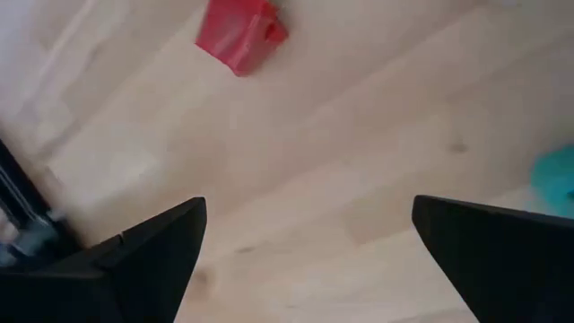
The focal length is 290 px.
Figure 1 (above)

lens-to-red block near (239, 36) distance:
8.8 inches.
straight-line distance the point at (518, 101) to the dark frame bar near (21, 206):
25.6 inches.
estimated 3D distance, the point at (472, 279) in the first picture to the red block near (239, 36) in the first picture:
8.3 inches.
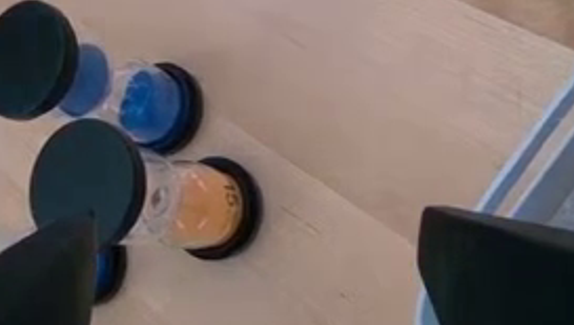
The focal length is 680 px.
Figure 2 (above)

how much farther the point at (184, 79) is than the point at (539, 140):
5.1 inches.
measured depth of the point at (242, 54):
12.6 inches.
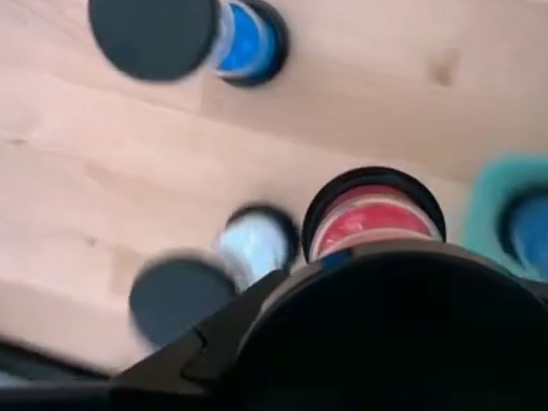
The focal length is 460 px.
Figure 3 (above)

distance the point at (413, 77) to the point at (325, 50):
1.9 inches.
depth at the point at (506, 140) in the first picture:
8.9 inches.
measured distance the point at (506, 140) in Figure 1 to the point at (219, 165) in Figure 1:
10.6 inches.
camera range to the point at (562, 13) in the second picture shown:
10.5 inches.
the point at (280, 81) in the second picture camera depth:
12.2 inches.
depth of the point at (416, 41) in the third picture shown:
8.9 inches.
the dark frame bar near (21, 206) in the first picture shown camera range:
17.9 inches.
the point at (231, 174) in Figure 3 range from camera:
10.6 inches.
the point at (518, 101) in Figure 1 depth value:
8.5 inches.
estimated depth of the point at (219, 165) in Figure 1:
12.8 inches.
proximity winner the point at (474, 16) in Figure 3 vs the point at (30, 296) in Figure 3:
The point at (474, 16) in Figure 3.
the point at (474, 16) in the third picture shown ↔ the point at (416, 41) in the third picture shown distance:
1.2 inches.
